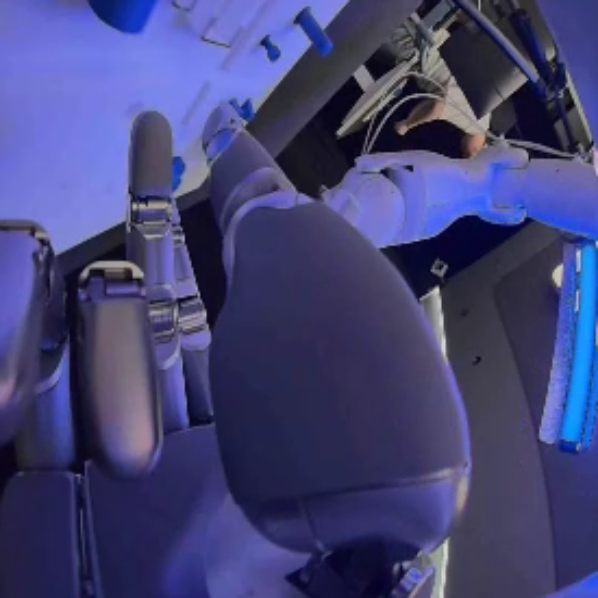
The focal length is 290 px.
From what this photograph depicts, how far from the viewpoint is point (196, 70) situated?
207 millimetres

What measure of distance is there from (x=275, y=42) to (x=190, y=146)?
14.6cm

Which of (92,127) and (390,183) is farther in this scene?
(390,183)

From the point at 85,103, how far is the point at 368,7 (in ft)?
1.42

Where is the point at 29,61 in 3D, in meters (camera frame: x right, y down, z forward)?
(-0.129, -0.093, 0.082)

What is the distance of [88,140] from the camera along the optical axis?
0.17 meters

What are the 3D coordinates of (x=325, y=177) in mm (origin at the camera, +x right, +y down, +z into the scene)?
(196, -669, 1974)

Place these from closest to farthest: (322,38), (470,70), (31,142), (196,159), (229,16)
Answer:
(31,142) < (229,16) < (322,38) < (196,159) < (470,70)

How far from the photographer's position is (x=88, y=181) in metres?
0.21

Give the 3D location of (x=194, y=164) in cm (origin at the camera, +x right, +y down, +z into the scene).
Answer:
(-14.7, -15.5, 38.2)

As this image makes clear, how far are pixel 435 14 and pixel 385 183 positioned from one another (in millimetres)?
1136

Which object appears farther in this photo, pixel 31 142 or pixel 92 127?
pixel 92 127

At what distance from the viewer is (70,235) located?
0.26 meters

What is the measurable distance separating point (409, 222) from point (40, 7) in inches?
17.26

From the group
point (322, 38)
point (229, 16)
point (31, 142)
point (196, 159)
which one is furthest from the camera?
point (196, 159)

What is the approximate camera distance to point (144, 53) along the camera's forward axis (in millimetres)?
146

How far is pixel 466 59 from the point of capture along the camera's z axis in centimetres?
110.5

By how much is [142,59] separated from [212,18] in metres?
0.05

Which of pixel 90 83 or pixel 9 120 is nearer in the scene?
pixel 9 120

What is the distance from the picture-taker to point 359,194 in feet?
1.24

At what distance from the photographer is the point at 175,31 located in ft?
0.49

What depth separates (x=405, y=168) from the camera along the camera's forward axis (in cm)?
39.4

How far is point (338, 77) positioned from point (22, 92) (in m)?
0.64
